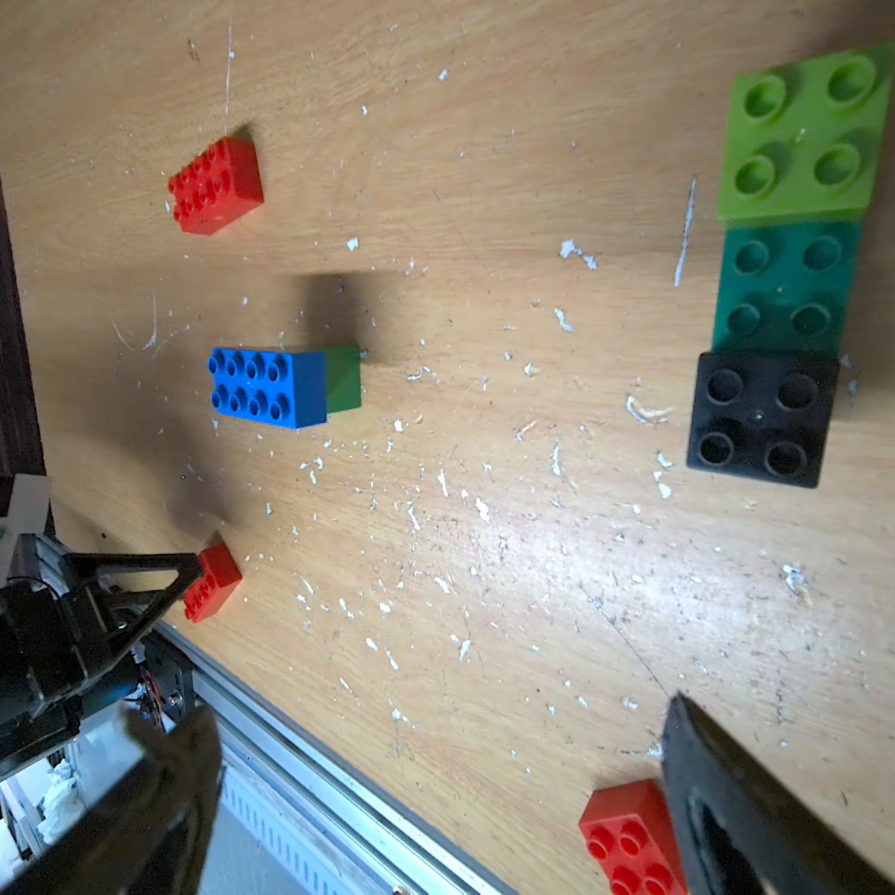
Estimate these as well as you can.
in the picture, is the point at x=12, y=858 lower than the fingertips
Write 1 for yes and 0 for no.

1.

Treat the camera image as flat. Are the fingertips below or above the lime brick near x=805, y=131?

The fingertips appear below the lime brick near x=805, y=131 in the camera image.

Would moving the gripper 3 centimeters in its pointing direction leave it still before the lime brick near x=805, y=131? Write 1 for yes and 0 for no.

1

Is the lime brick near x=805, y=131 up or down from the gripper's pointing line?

Go up.

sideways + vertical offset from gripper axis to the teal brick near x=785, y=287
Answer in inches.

It's 3.8 inches to the right and 2.4 inches up in the gripper's frame.

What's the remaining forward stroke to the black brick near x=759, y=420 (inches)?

That'd be 2.3 inches.

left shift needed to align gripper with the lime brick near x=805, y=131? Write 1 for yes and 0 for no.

0

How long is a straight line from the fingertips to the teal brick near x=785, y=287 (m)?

Approximately 0.140 meters.

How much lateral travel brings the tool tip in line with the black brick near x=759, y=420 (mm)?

85 millimeters to the right, more or less.

